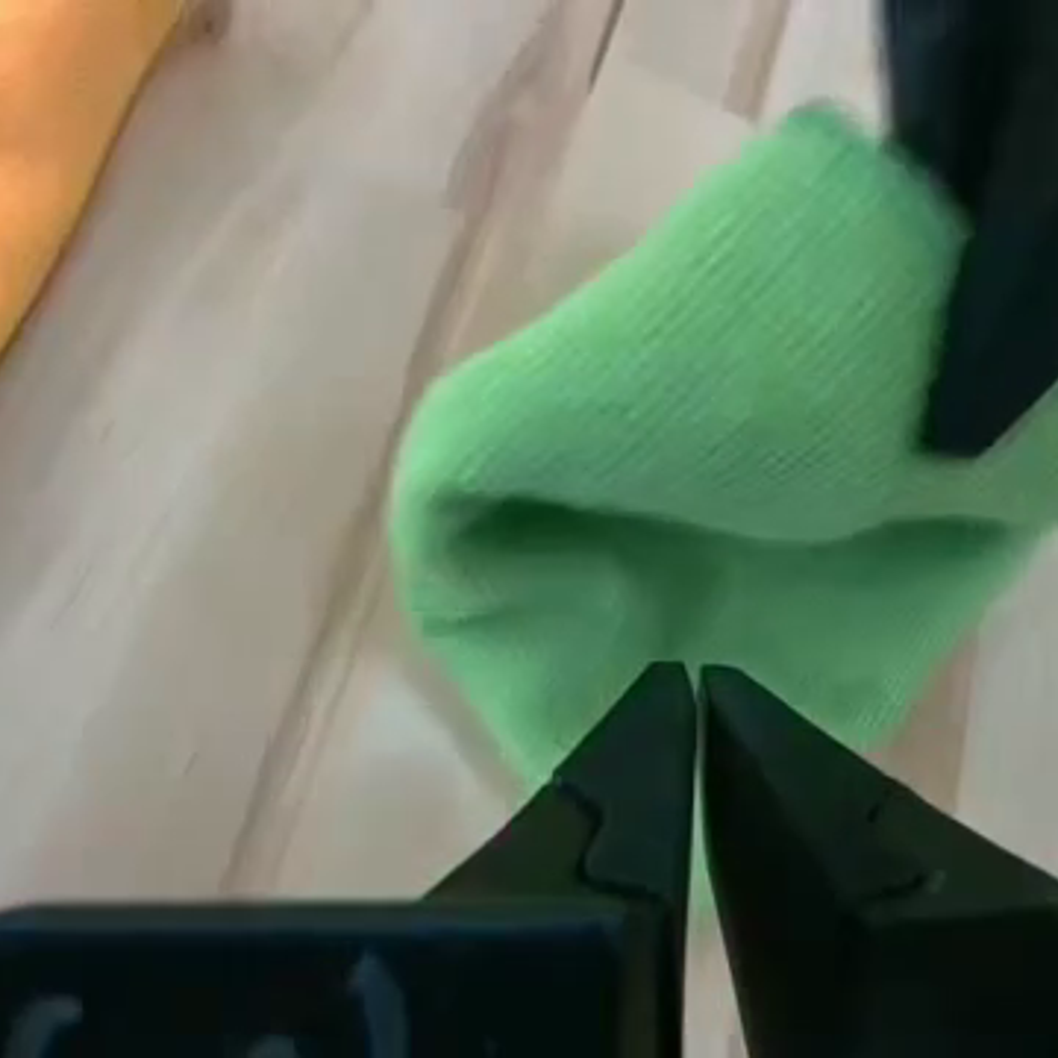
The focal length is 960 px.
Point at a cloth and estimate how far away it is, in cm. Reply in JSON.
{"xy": [674, 501], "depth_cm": 12.6}
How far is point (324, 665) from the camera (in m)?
0.179
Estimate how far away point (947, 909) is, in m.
0.056
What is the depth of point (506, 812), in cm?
18.2
